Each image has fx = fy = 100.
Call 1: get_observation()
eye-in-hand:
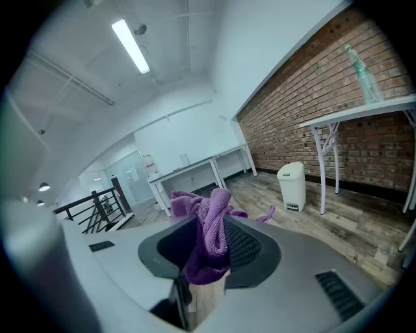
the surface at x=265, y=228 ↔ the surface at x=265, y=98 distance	1.70 m
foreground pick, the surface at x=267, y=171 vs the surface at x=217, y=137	the surface at x=267, y=171
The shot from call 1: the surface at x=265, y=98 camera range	1.16 m
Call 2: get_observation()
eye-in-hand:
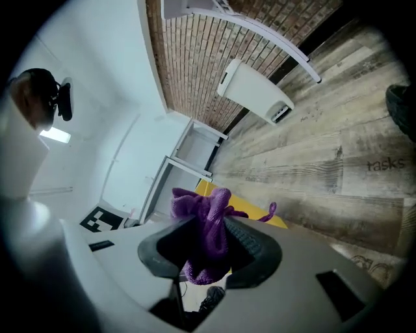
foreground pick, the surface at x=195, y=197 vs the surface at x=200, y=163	the surface at x=195, y=197
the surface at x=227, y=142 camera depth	1.60 m
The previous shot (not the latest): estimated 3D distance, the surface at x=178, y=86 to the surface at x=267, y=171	3.02 m
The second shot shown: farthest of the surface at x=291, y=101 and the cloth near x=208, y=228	the surface at x=291, y=101
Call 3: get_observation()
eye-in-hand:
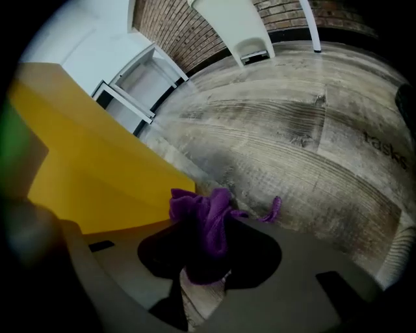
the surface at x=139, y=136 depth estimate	1.19 m
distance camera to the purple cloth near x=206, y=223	0.09 m
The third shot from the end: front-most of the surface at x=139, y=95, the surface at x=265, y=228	the surface at x=265, y=228
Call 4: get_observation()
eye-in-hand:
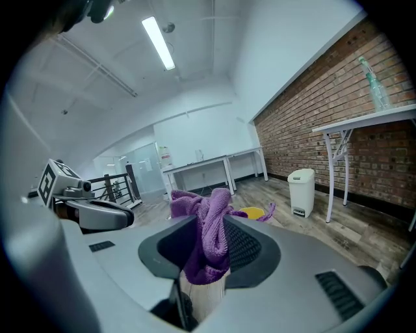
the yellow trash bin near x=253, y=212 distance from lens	0.68 m
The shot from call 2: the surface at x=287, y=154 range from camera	0.36 m
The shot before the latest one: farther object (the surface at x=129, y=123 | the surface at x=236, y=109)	the surface at x=129, y=123
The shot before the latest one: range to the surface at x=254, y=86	0.21 m
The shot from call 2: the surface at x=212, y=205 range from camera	0.10 m
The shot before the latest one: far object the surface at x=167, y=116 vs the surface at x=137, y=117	the surface at x=137, y=117
